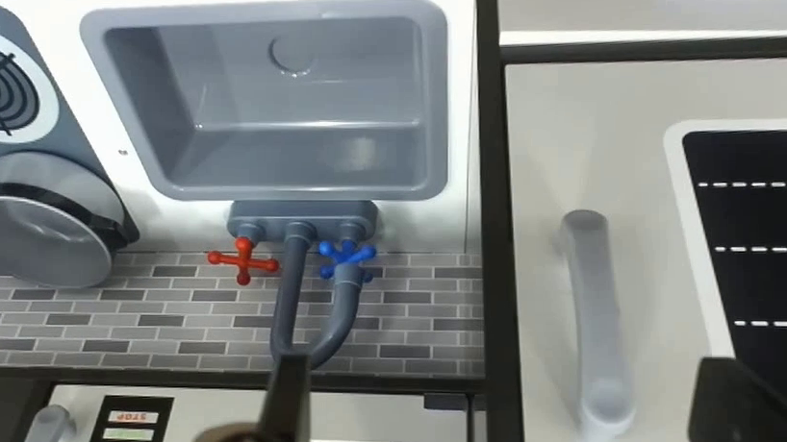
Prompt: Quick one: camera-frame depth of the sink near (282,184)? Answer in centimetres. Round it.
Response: Its depth is about 60 centimetres.

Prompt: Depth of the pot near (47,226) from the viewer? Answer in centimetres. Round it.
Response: It's 60 centimetres away.

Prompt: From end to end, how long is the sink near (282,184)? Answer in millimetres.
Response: It measures roughly 257 millimetres.

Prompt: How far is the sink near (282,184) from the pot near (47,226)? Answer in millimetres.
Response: ~204 millimetres

